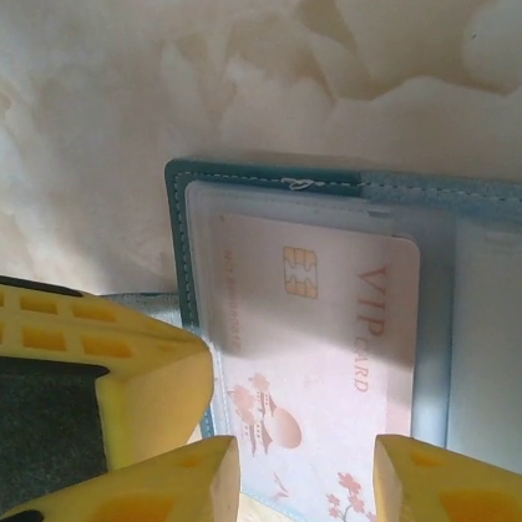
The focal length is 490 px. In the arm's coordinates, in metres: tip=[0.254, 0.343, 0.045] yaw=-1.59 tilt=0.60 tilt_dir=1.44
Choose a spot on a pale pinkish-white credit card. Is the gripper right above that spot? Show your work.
Pale pinkish-white credit card: at (310, 320)
Spot straight below the gripper: (371, 389)
Offset right in the image ≈ -0.017 m
Offset up in the image ≈ 0.013 m
Image right, in the arm's axes = (cos(yaw), sin(yaw)) = (cos(-1.59), sin(-1.59)) = (-0.019, -1.000)
Image up, in the arm's axes = (-sin(yaw), cos(yaw)) = (1.000, -0.019)
Move = offset right * image right + offset up * image up = -0.017 * (-0.019, -1.000) + 0.013 * (1.000, -0.019) = (0.013, 0.017) m
New position = tip + move = (0.254, 0.343) + (0.013, 0.017) = (0.267, 0.360) m
Distance to move = sqrt(0.013^2 + 0.017^2) = 0.021 m
Lined up (within 0.02 m)? 0.021 >= 0.02, so no
